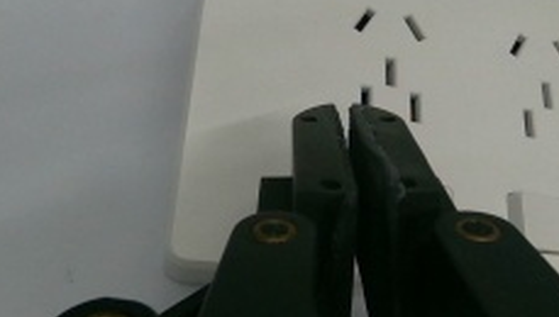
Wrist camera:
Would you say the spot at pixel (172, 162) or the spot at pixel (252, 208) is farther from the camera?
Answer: The spot at pixel (172, 162)
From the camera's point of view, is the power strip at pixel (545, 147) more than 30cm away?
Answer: No
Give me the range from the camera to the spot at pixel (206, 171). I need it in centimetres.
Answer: Approx. 11.7cm
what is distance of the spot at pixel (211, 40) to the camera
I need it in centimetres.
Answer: Approx. 12.8cm
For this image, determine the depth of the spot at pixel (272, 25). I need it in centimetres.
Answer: Approx. 13.2cm
